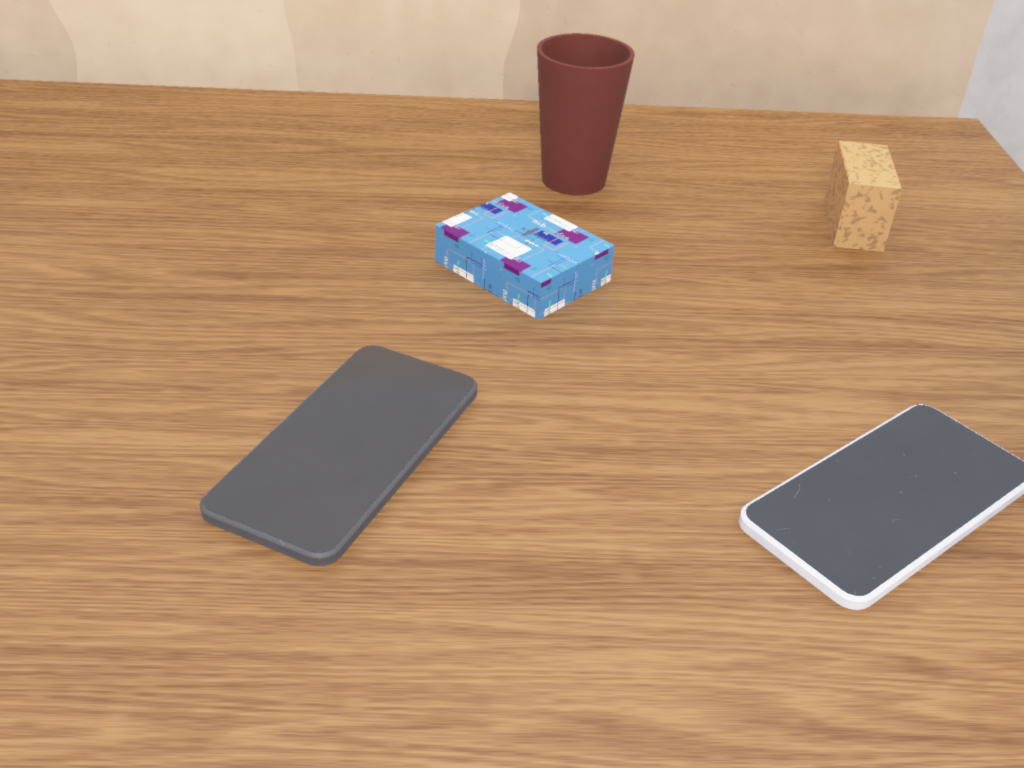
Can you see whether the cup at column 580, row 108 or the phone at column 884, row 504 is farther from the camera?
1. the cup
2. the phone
1.
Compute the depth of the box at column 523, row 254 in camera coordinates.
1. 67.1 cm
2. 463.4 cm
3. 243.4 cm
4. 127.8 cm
1.
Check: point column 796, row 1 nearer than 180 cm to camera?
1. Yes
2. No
1.
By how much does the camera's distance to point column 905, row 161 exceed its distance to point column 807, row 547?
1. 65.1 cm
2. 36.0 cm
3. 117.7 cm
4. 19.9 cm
2.
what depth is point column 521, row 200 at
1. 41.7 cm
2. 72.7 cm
2.
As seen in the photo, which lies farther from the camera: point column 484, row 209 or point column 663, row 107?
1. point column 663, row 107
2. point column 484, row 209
1.
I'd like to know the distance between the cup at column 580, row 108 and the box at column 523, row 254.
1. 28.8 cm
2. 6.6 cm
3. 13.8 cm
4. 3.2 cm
3.
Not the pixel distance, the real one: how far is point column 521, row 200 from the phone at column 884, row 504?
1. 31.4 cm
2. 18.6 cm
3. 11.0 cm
1.
